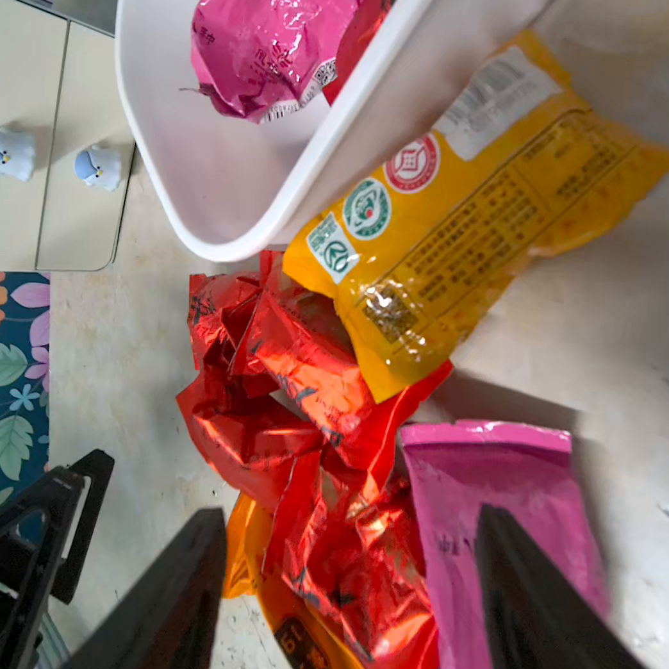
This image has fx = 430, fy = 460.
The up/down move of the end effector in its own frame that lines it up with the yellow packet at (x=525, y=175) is 0.065 m up.
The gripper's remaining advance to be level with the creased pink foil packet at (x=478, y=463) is 0.037 m.
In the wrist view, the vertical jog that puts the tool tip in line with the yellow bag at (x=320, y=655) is 0.101 m down.
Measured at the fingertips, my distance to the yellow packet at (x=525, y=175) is 0.088 m.
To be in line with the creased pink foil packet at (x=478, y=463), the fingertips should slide 0.045 m right.
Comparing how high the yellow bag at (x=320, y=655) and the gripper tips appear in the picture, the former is lower.
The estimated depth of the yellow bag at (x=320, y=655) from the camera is 0.163 m.
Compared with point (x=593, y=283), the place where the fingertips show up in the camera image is lower.
